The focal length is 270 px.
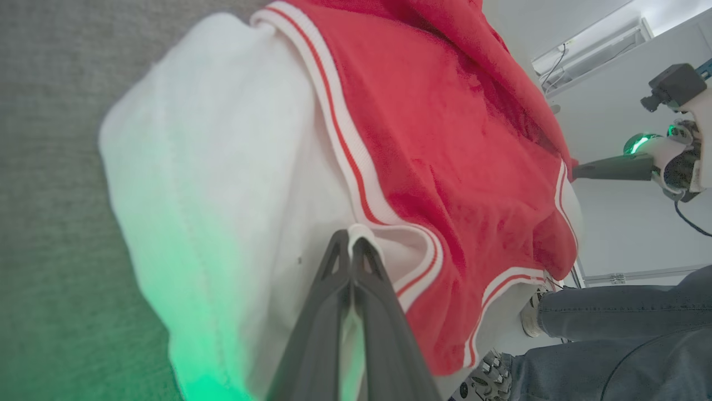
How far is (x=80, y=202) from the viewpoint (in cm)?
7.0

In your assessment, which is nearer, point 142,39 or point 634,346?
point 142,39

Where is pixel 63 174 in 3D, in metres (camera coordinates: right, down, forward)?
(-0.078, -0.010, 0.068)

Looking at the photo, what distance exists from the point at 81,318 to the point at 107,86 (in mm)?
67

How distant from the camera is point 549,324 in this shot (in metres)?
0.932

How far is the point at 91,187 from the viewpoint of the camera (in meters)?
0.072

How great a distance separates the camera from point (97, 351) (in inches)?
2.65

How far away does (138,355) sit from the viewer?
0.240 feet

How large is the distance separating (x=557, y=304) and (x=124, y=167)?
119.8cm

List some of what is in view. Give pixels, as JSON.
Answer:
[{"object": "white panel", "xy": [223, 167]}]

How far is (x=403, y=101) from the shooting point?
160mm

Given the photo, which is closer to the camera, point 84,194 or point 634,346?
point 84,194

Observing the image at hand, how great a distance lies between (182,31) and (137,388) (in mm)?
118

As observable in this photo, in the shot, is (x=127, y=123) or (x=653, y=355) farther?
(x=653, y=355)

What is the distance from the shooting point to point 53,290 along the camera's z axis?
0.064m

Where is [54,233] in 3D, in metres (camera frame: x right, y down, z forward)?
(-0.077, 0.005, 0.066)

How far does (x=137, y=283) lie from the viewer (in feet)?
0.247

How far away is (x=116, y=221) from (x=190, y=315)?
34 mm
